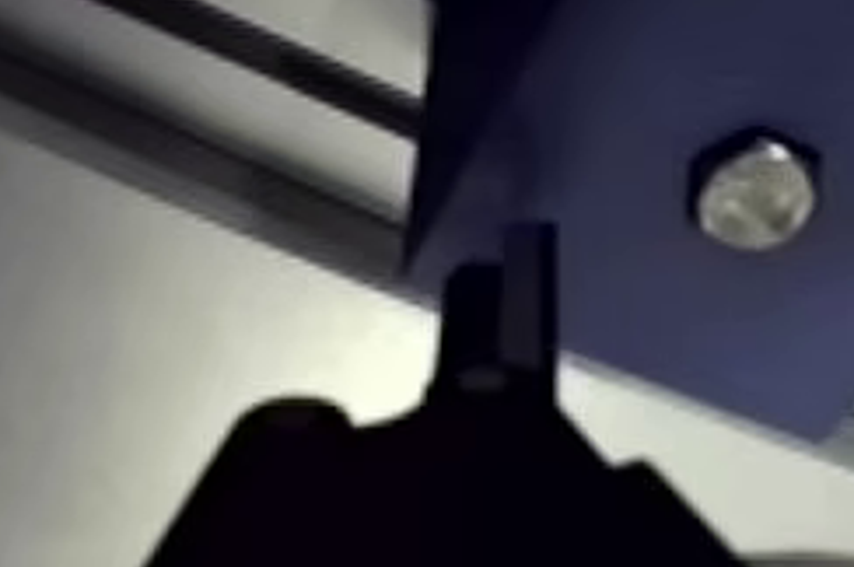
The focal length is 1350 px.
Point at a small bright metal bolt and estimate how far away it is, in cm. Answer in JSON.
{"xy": [754, 176], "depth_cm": 18.1}
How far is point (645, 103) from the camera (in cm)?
17.9
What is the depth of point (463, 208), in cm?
18.6
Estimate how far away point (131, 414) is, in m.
0.283
